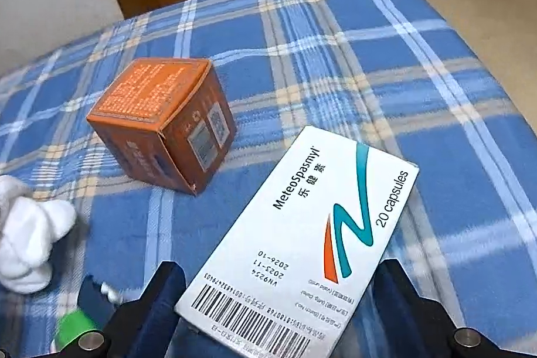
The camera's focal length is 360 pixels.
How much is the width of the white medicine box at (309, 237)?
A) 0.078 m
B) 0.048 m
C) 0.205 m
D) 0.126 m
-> B
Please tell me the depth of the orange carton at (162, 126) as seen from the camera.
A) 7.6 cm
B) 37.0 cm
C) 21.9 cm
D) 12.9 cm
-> D
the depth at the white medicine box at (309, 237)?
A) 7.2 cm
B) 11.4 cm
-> B
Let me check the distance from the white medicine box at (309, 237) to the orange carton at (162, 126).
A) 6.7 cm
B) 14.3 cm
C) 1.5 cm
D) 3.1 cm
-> A
